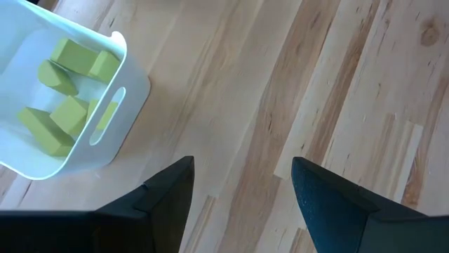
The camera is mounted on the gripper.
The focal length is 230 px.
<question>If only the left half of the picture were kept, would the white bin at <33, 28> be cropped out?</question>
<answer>No.</answer>
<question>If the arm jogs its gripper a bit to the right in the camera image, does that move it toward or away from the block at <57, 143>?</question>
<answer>Away from.</answer>
